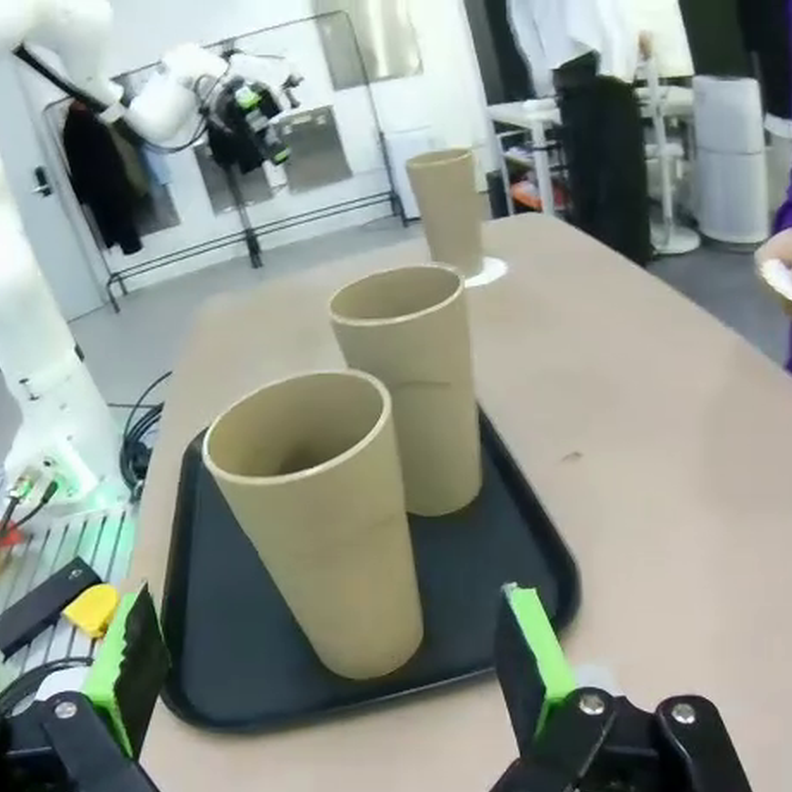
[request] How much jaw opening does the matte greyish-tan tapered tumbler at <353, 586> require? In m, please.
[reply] It's about 0.070 m across.
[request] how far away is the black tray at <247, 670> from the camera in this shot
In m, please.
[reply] About 0.356 m from the camera.
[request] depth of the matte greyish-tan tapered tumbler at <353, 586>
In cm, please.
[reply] 28.4 cm, roughly.
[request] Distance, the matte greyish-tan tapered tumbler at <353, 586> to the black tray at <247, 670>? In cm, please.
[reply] Around 11.8 cm.
